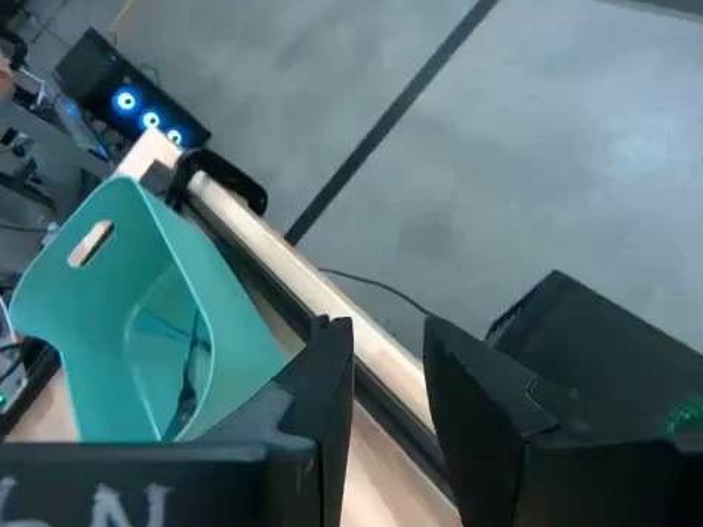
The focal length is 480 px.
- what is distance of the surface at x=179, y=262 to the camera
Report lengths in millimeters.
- 348 mm
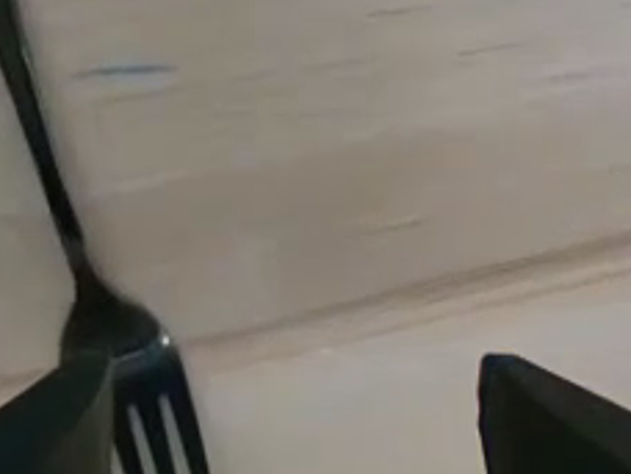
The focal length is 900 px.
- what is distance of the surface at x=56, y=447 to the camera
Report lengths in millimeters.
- 76 mm
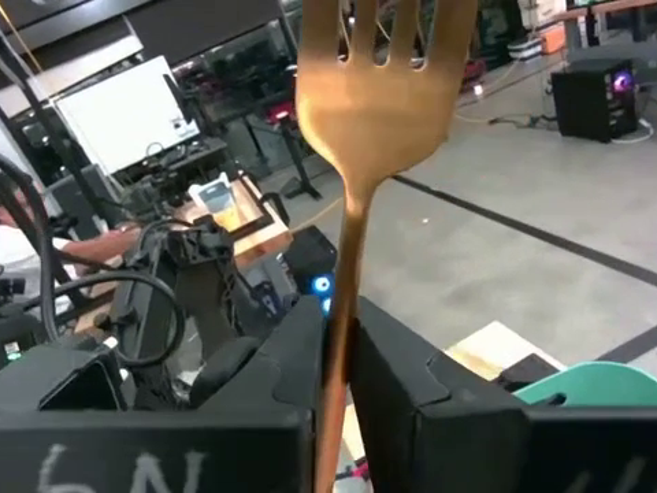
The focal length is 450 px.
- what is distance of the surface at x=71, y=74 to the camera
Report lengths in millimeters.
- 4197 mm
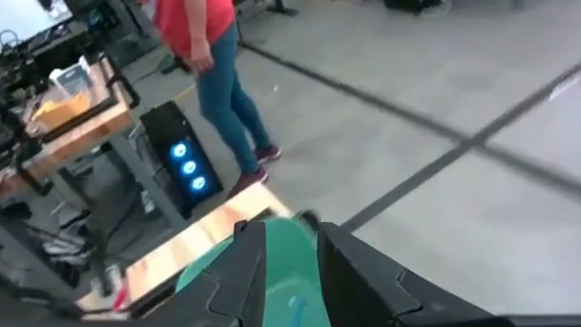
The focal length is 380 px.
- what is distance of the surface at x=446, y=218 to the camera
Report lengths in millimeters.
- 1594 mm
